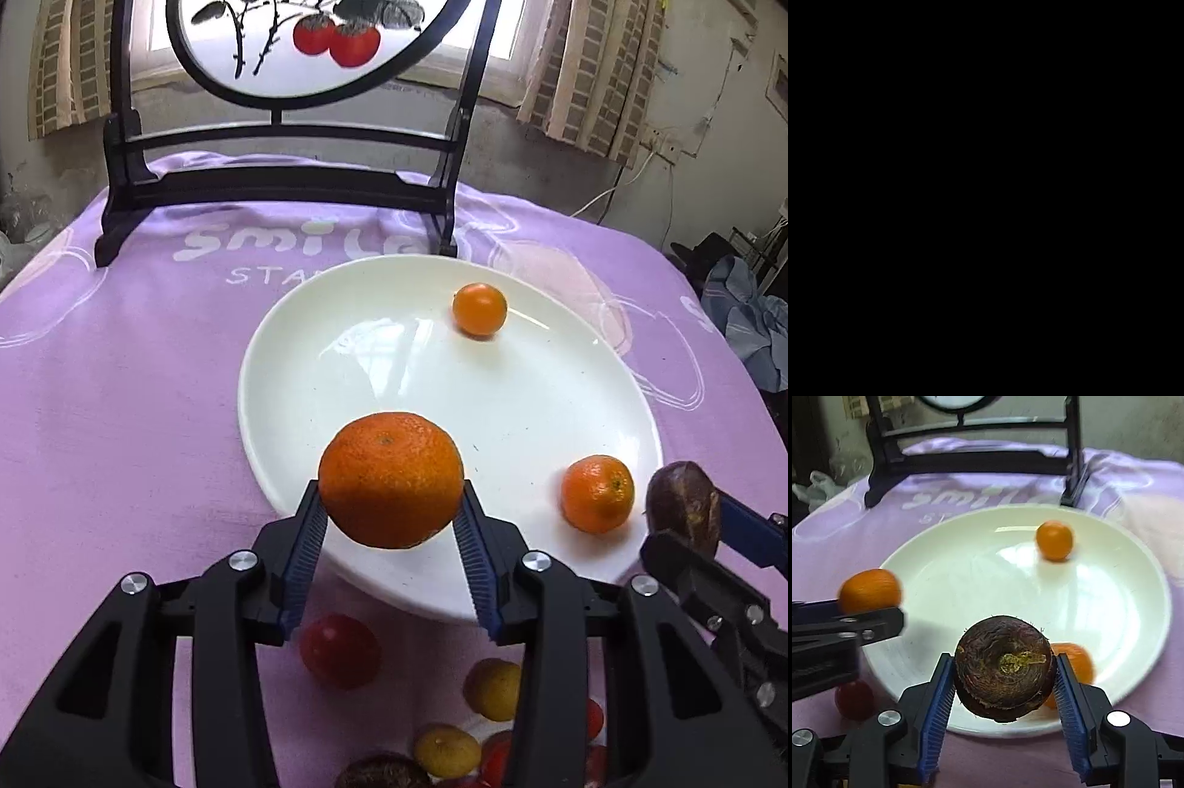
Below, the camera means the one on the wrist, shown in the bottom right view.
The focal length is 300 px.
Q: In the real world, how wide is the dark brown round fruit located at 1005,673 (centimeters)?
A: Approx. 3.6 cm
